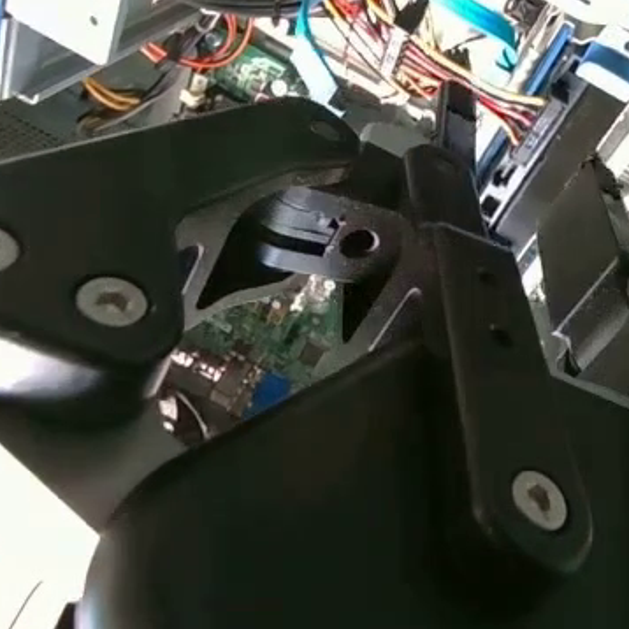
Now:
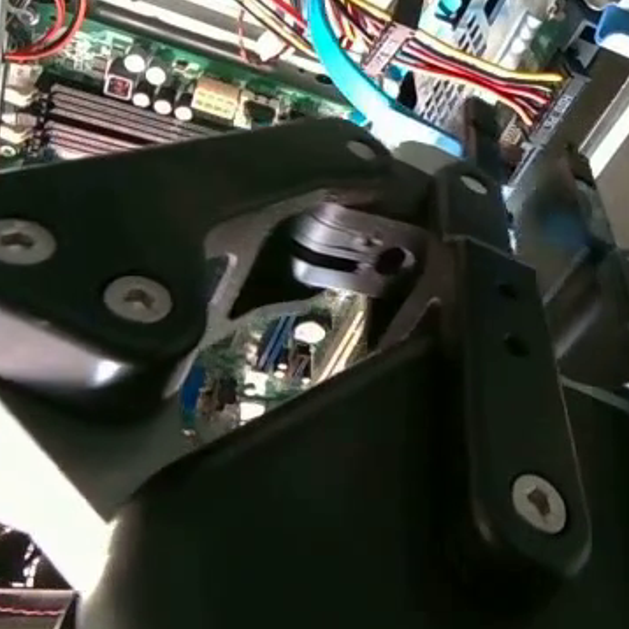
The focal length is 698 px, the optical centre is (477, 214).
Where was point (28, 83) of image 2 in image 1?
[202, 90]
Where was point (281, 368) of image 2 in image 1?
hidden
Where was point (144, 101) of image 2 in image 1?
hidden
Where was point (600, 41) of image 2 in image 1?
[577, 70]
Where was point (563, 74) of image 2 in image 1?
[544, 98]
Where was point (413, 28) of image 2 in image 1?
[409, 32]
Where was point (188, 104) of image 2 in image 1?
hidden
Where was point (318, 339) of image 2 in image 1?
hidden
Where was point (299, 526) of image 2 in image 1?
on the gripper
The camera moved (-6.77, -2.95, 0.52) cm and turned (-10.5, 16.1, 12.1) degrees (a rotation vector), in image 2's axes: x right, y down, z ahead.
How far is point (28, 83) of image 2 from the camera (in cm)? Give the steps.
In image 1: (202, 90)
Lens distortion: small
Corrected for the turn = (202, 90) rotated by (10.5, -16.1, -12.1) degrees = (-124, 16)
Parallax in x = -124 - 28 = -152 px
Pixels from centre = -124 - 477 = -601 px
Depth = (focal length * move right - pixels from centre * move ahead) / parallax = (698 * (-6.77) - (-601) * 0.52) / (-152) = (-4725.46 - (-312.52)) / (-152) = -4412.94 / (-152) = 29.0 cm
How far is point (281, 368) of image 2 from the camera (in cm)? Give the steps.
In image 1: hidden, so can't triangulate
Depth: about 45.0 cm
